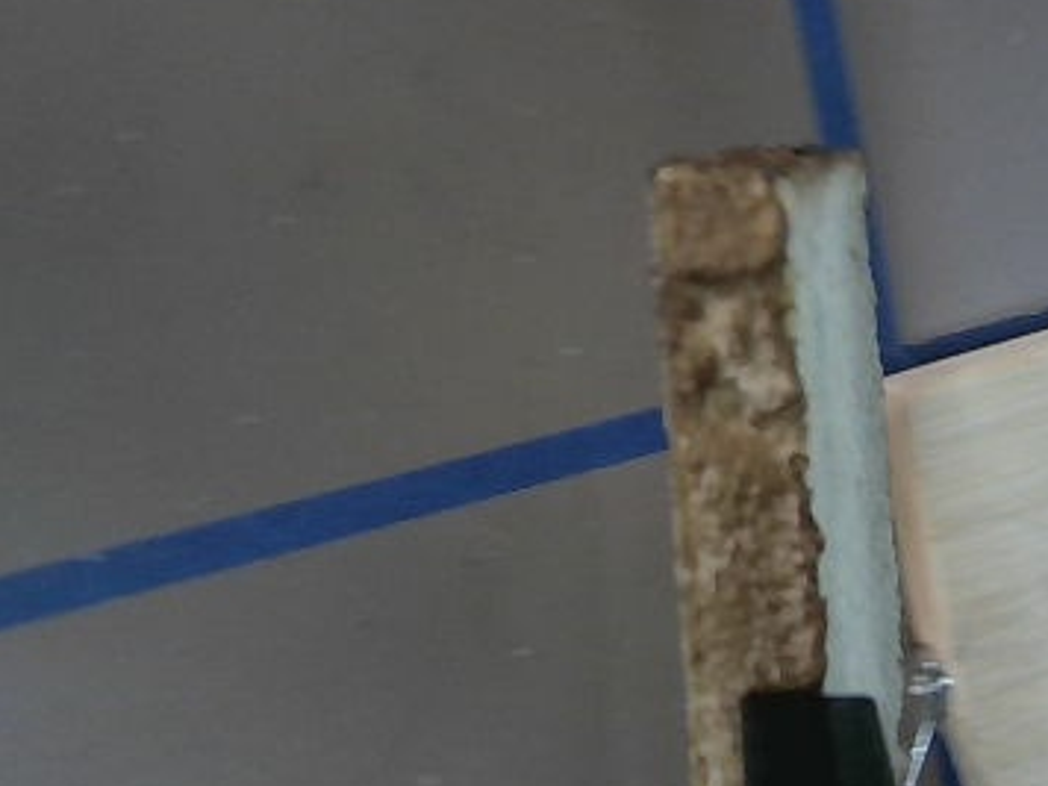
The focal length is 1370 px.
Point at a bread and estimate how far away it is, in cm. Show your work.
Position in the image: (763, 263)
Opposite edges: (757, 150), (795, 687)
Size in the image = √((795 − 757)² + (687 − 150)²) = 538 px
Physical size ≈ 6.3 cm
Depth = focal length × physical size ÷ size in the image = 1370 × 6.3 ÷ 538 = 16.0 cm
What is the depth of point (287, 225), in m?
0.292
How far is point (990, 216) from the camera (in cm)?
34.1
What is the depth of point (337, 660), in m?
0.300
